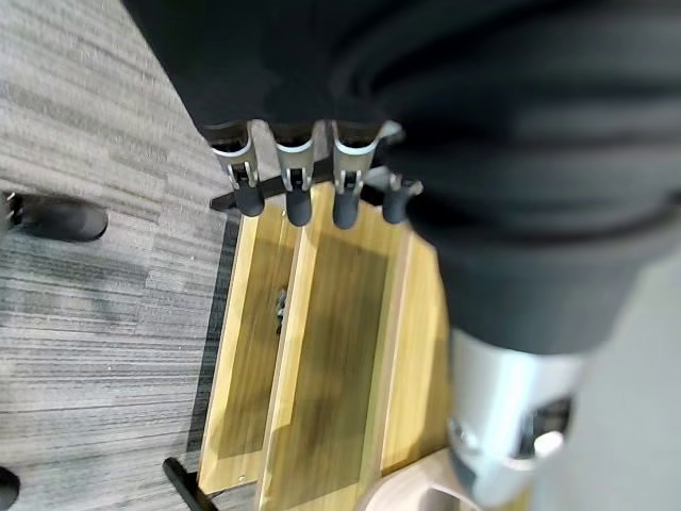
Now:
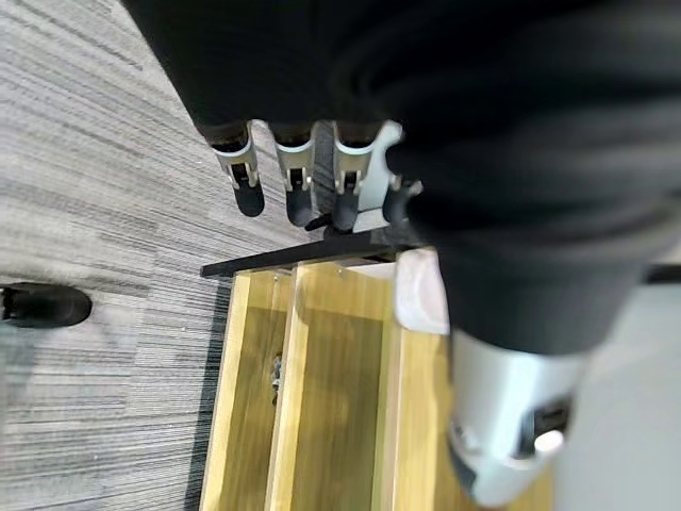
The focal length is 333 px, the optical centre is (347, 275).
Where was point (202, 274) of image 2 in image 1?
[211, 206]
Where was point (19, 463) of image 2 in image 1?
[35, 366]
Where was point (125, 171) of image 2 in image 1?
[137, 93]
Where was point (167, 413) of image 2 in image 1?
[176, 336]
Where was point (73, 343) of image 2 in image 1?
[88, 259]
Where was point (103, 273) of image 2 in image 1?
[116, 193]
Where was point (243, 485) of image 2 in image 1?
[247, 404]
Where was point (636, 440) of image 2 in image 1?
[623, 357]
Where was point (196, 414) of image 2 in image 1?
[203, 340]
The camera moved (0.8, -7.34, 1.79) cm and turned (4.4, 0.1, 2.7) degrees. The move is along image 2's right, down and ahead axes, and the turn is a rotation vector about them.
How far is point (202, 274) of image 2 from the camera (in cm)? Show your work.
Same point in image 1: (211, 206)
Lens distortion: small
With the camera's turn undone = (211, 206) rotated by (-4.4, -0.1, -2.7) degrees = (210, 239)
Shift in y = 239 − 274 = -35 px
Pixels from centre = 239 − 275 = -36 px
Depth = (focal length × move down − pixels from centre × move ahead) / shift = (333 × (-7.34) − (-36) × 1.79) / (-35) = (-2444.22 − (-64.44)) / (-35) = -2379.78 / (-35) = 68.0 cm
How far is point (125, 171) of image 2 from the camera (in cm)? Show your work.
Same point in image 1: (137, 93)
Lens distortion: small
With the camera's turn undone = (137, 93) rotated by (-4.4, -0.1, -2.7) degrees = (136, 134)
Shift in y = 134 − 171 = -37 px
Pixels from centre = 134 − 275 = -141 px
Depth = (focal length × move down − pixels from centre × move ahead) / shift = (333 × (-7.34) − (-141) × 1.79) / (-37) = (-2444.22 − (-252.39)) / (-37) = -2191.83 / (-37) = 59.2 cm
